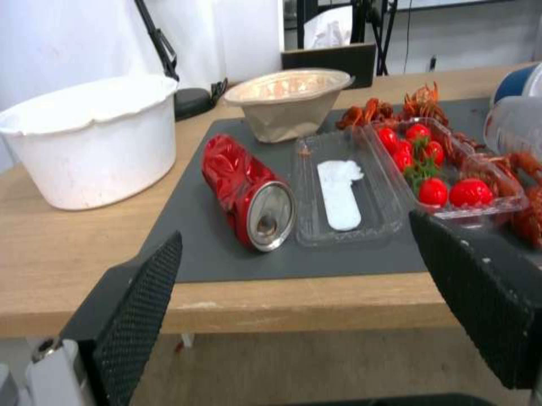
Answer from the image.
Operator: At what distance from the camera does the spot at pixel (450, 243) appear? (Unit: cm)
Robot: About 8.9 centimeters
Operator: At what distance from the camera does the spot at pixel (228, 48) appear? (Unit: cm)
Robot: About 73.3 centimeters
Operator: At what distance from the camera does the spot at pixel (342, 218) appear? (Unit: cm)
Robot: About 28.6 centimeters
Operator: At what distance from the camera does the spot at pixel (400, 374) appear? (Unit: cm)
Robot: About 96.3 centimeters
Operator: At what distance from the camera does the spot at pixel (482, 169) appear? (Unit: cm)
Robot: About 28.9 centimeters
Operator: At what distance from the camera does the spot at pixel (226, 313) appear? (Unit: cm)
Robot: About 23.1 centimeters
